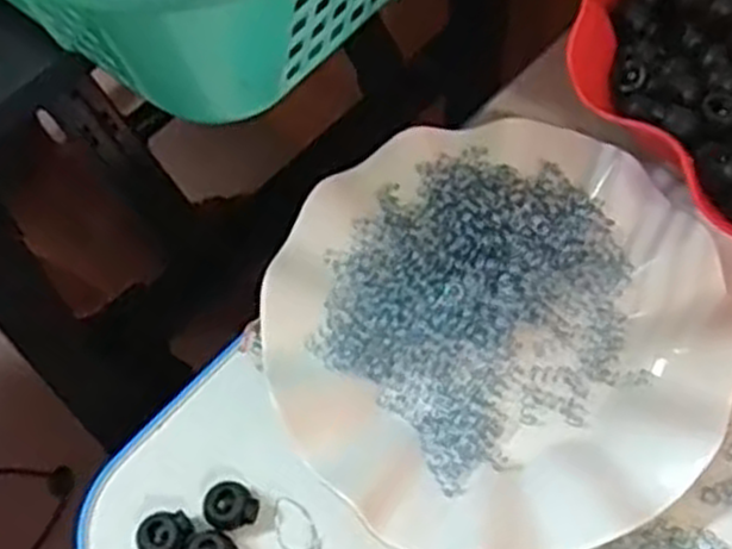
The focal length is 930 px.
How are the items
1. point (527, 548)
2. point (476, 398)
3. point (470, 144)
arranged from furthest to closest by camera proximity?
point (470, 144)
point (476, 398)
point (527, 548)

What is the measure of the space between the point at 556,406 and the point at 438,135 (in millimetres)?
128

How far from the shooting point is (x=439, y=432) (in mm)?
360

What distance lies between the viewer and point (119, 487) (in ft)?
1.19

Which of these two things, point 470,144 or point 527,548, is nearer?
point 527,548

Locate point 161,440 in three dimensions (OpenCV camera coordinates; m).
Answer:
(-0.080, 0.065, 0.373)

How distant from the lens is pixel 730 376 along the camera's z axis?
350mm

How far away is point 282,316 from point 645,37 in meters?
0.20

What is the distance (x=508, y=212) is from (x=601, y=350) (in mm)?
68

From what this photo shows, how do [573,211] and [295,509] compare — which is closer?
[295,509]

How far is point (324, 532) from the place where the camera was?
35.0 cm

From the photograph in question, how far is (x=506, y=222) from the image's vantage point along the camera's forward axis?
1.250 ft

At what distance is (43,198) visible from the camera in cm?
75.0

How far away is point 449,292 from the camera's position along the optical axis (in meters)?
0.38

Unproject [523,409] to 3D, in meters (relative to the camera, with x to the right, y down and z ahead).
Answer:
(0.062, 0.053, 0.365)

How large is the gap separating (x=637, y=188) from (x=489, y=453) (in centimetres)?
13.1

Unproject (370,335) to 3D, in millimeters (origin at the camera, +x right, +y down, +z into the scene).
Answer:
(2, 25, 377)

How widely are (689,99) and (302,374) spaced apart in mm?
188

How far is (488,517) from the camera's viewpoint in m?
0.34

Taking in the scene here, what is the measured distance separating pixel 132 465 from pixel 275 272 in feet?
0.30

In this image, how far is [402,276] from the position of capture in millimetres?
387

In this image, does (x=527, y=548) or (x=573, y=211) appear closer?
(x=527, y=548)

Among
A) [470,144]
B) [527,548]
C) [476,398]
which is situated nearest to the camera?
[527,548]
